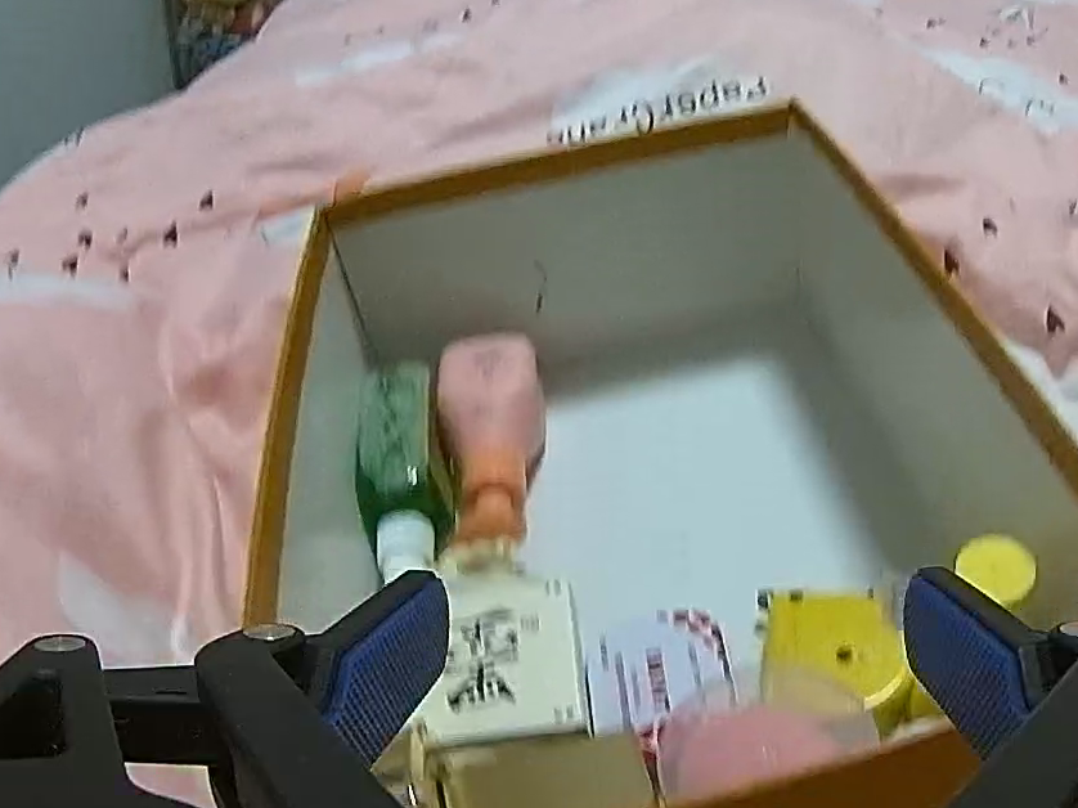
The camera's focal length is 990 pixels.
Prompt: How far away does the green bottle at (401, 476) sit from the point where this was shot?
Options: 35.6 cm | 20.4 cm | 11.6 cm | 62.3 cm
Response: 35.6 cm

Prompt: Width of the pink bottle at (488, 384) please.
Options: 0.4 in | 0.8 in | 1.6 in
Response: 1.6 in

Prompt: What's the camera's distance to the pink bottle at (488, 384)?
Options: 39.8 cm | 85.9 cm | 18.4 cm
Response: 39.8 cm

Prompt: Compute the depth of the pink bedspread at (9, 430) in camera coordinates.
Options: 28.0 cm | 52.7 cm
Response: 28.0 cm

